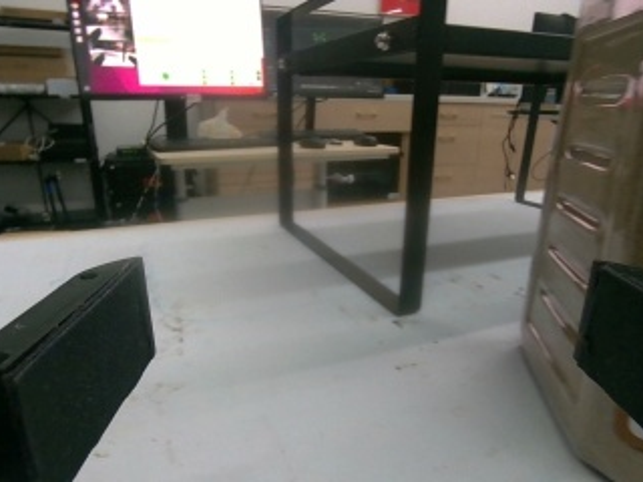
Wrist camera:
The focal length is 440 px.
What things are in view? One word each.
Monitor, frame, table, container, shelves, drawers, keyboard, gripper
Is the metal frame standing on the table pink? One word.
Black
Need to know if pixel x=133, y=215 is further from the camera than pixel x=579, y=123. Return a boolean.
True
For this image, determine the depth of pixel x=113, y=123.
264 centimeters
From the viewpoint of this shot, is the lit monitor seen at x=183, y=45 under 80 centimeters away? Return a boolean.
False
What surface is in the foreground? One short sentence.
It is a white tabletop with some dark marks on it.
